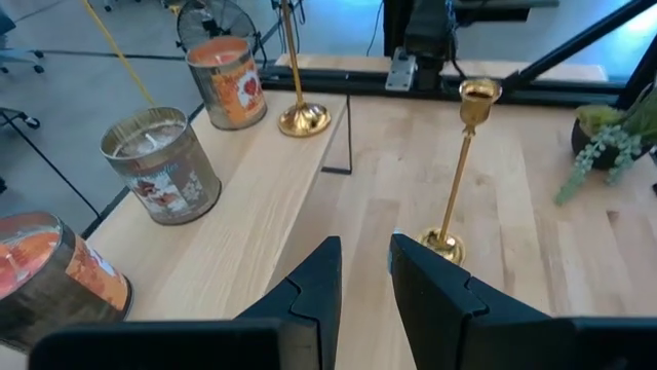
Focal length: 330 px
What translation, in meters, carries the fingertip point onto the orange-filled jar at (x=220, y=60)? Express it along the camera axes: x right, y down, z forward. Answer: (-0.140, -0.168, 0.276)
Relative to the camera, where is the gold cup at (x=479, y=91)? Axes are x right, y down, z forward; units are meters. Answer: (0.126, -0.081, 0.280)
